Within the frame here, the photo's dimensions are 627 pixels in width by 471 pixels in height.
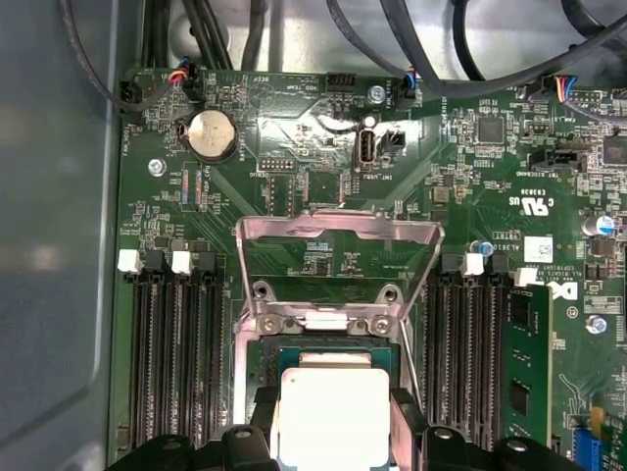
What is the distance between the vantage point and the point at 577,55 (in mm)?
162

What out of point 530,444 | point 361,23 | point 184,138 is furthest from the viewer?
point 361,23

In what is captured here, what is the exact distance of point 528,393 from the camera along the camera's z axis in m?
0.15

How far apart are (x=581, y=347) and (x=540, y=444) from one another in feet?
0.30

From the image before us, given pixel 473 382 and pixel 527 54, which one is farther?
pixel 527 54

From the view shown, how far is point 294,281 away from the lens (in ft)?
0.55

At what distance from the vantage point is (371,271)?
169 mm

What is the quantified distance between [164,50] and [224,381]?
15.5 cm

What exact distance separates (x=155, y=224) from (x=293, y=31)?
111mm

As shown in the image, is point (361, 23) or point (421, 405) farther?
point (361, 23)

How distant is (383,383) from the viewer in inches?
5.82

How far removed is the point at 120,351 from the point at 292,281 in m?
0.08

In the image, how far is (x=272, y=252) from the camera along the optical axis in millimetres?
168

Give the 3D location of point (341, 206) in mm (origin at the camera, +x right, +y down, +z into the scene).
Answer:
(13, -14, 169)

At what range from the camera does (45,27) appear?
0.394ft

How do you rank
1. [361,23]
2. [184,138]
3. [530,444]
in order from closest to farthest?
[530,444], [184,138], [361,23]

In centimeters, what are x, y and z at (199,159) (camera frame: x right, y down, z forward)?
(-4.8, -3.5, 16.8)

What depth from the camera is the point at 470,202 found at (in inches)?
6.75

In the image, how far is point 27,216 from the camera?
11.5cm

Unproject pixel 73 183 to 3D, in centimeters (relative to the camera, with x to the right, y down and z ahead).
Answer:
(-8.5, -2.0, 13.8)

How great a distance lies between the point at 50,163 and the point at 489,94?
176mm

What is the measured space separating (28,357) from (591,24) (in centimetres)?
24.5

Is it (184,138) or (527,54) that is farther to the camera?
(527,54)
